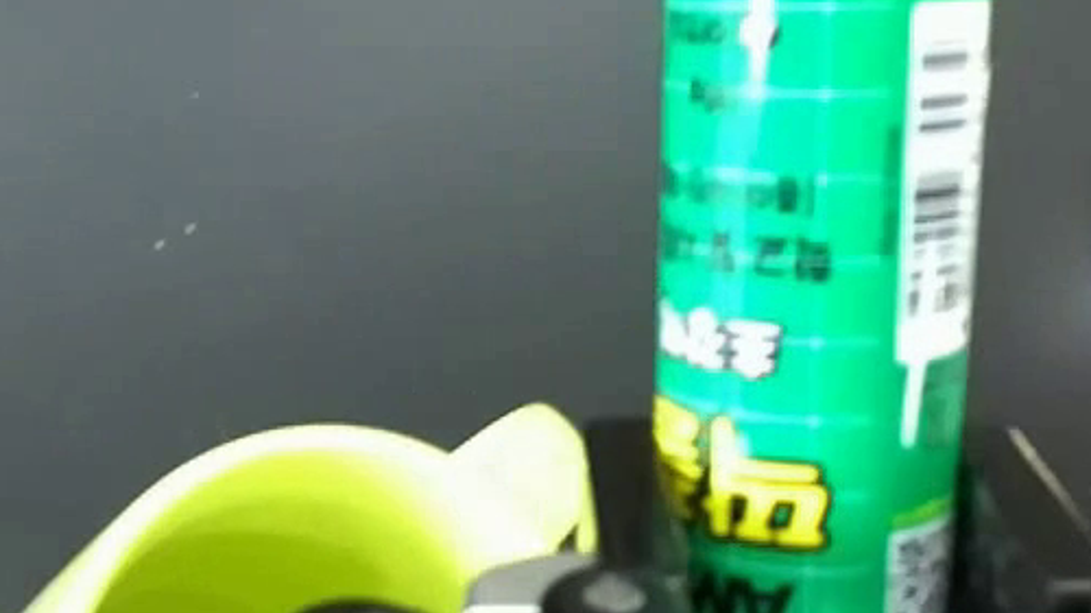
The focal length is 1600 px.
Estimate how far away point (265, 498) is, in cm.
22.7
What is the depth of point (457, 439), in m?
0.348
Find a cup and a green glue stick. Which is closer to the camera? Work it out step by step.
Cup: at (188, 579), depth ≈ 25.6 cm
Green glue stick: at (830, 147), depth ≈ 14.7 cm
Comparison: 14.7 < 25.6
Closer: green glue stick
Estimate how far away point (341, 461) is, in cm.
22.1
